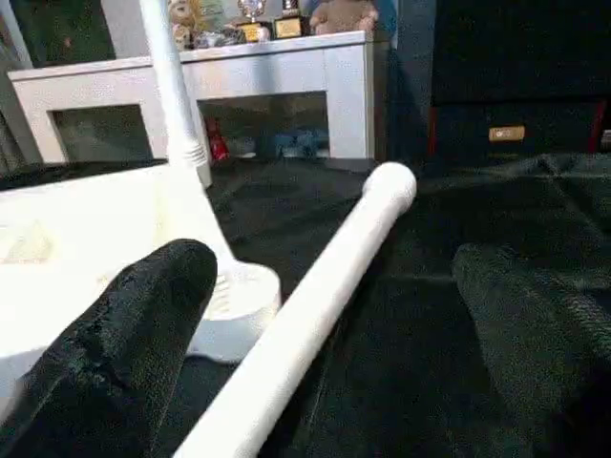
* **the spot at pixel [112, 93] depth (from camera):** 803 millimeters.
* **estimated depth of the spot at pixel [49, 392]:** 54 millimeters.
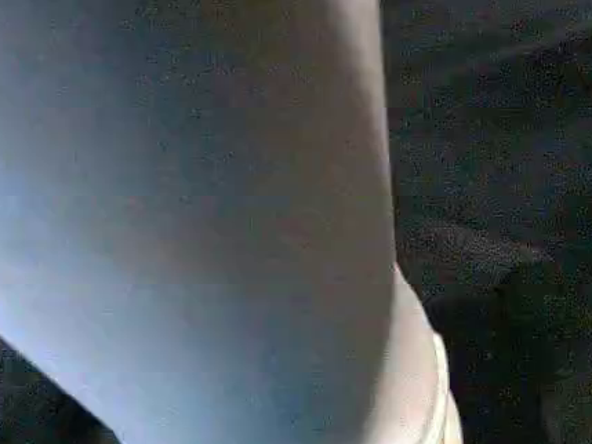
* **the spot at pixel [402, 19] depth (from camera):** 286 millimeters.
* **estimated depth of the spot at pixel [261, 225]:** 47 millimeters.
